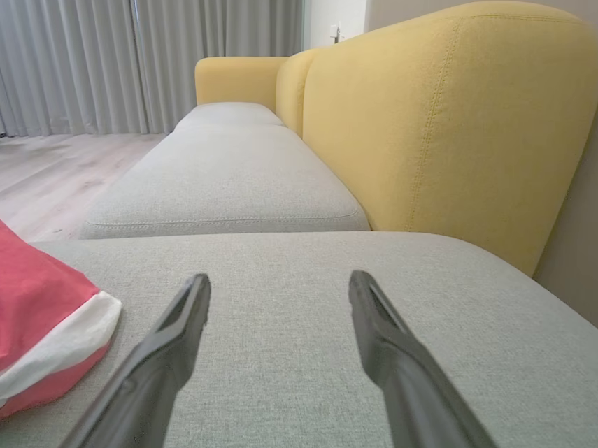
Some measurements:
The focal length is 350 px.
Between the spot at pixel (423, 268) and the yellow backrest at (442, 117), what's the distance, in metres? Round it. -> I get 0.28 metres.
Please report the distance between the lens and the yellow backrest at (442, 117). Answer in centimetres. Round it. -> 55 centimetres, roughly.
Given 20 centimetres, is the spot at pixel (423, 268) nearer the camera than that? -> no
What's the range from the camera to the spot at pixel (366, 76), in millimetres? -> It's roughly 788 millimetres from the lens.
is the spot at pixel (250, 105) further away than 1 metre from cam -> yes
